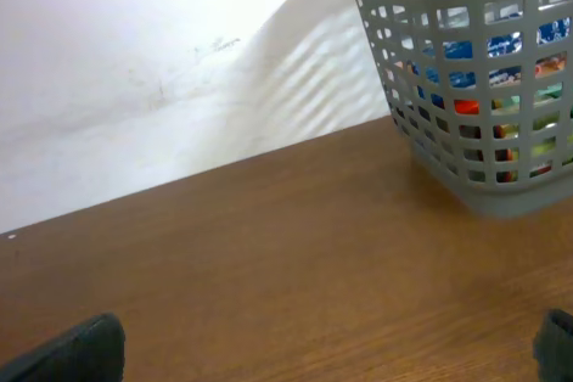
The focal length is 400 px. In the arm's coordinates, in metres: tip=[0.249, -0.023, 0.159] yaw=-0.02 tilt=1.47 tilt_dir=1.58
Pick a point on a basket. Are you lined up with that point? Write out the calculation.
Basket: pixel (555, 73)
Where the gripper would land if lowered vertically: below the picture
Error right in the picture: about 0.144 m
Error up in the picture: about 0.217 m
Picture right, in the arm's axes = (cos(yaw), sin(yaw)) = (cos(-0.02), sin(-0.02)) = (1.000, -0.020)
Picture up, in the arm's axes = (-sin(yaw), cos(yaw)) = (0.020, 1.000)
Move = error right * picture right + error up * picture up = 0.144 * (1.000, -0.020) + 0.217 * (0.020, 1.000) = (0.148, 0.214) m
New position = tip + move = (0.249, -0.023) + (0.148, 0.214) = (0.397, 0.191) m
Length of the move = sqrt(0.148^2 + 0.214^2) = 0.260 m
Lined up (within 0.02 m)? 0.260 >= 0.02, so no
